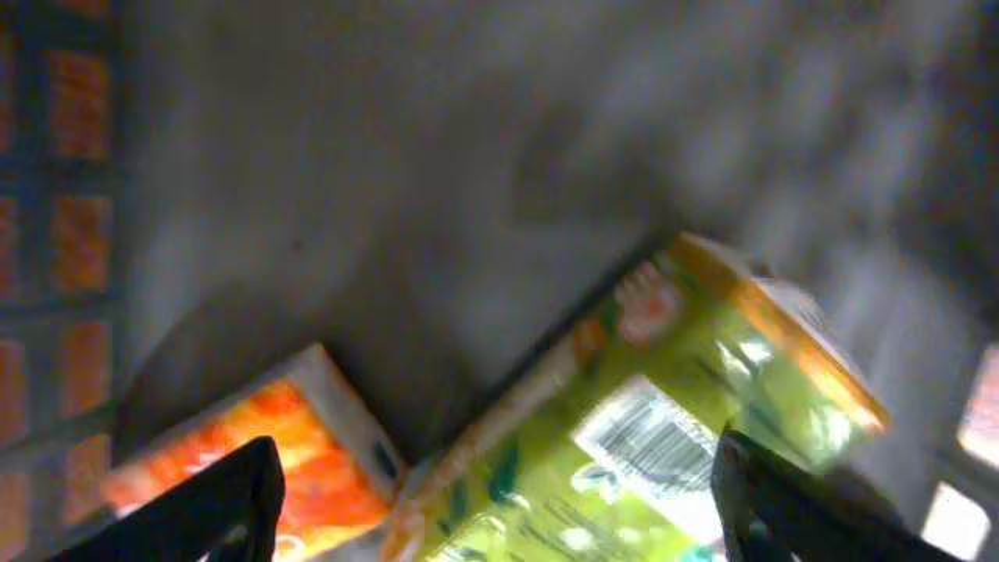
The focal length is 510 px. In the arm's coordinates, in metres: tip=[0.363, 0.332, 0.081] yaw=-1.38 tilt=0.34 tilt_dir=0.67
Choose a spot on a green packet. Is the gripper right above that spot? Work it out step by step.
Green packet: at (570, 481)
Going straight down, the gripper lands at: (516, 406)
Error right in the picture: about 0.014 m
Error up in the picture: about -0.011 m
Picture right, in the arm's axes = (cos(yaw), sin(yaw)) = (cos(-1.38), sin(-1.38)) = (0.190, -0.982)
Picture up, in the arm's axes = (-sin(yaw), cos(yaw)) = (0.982, 0.190)
Move = error right * picture right + error up * picture up = 0.014 * (0.190, -0.982) + (-0.011) * (0.982, 0.190) = (-0.008, -0.016) m
New position = tip + move = (0.363, 0.332) + (-0.008, -0.016) = (0.355, 0.316) m
Length of the move = sqrt((-0.008)^2 + (-0.016)^2) = 0.018 m
Lined up (within 0.02 m)? 0.018 < 0.02, so yes
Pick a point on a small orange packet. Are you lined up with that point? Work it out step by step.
Small orange packet: at (303, 408)
Going straight down, the gripper lands at: (516, 406)
Error right in the picture: about -0.060 m
Error up in the picture: about -0.009 m
Picture right, in the arm's axes = (cos(yaw), sin(yaw)) = (cos(-1.38), sin(-1.38)) = (0.190, -0.982)
Picture up, in the arm's axes = (-sin(yaw), cos(yaw)) = (0.982, 0.190)
Move = error right * picture right + error up * picture up = -0.060 * (0.190, -0.982) + (-0.009) * (0.982, 0.190) = (-0.020, 0.057) m
New position = tip + move = (0.363, 0.332) + (-0.020, 0.057) = (0.343, 0.389) m
Length of the move = sqrt((-0.020)^2 + 0.057^2) = 0.060 m
Lined up (within 0.02 m)? 0.060 >= 0.02, so no
